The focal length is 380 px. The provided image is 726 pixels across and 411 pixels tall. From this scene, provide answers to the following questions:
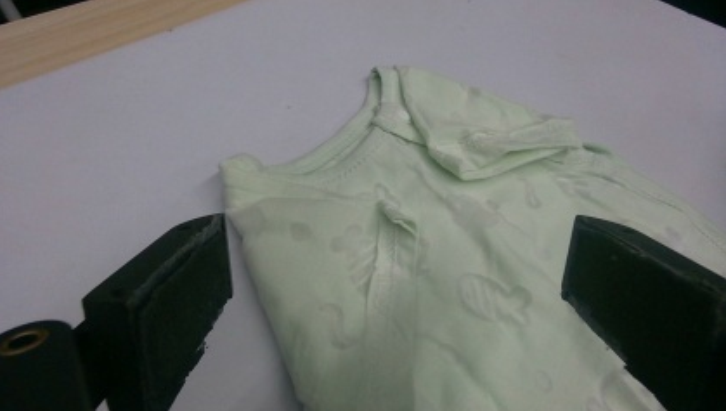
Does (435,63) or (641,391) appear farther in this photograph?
(435,63)

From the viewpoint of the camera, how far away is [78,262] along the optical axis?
0.15m

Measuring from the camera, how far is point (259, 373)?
0.13m

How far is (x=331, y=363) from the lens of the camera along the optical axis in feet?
0.41

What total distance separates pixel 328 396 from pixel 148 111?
0.561 feet

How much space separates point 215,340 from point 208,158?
91mm

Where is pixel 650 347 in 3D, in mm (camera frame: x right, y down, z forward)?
(54, 27, 70)

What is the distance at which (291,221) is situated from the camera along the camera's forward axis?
15.8 centimetres

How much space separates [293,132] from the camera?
0.671 feet

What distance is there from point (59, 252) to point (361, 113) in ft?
0.51

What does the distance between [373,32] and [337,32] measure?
0.088ft

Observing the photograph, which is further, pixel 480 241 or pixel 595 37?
pixel 595 37

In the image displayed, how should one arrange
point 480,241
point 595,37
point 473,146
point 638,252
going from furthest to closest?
point 595,37 → point 473,146 → point 480,241 → point 638,252

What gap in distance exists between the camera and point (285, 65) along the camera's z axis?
0.24 m

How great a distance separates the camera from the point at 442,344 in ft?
0.48

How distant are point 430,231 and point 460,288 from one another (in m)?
0.03

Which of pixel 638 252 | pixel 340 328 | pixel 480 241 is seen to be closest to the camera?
pixel 638 252

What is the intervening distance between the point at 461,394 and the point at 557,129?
161 mm

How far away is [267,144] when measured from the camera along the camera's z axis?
197 mm

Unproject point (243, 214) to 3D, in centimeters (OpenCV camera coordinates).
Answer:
(-5.1, 0.4, 16.0)

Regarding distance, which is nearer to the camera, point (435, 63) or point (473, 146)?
point (473, 146)

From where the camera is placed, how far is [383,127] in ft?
0.67

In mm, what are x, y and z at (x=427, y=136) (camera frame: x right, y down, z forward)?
(34, -37, 202)
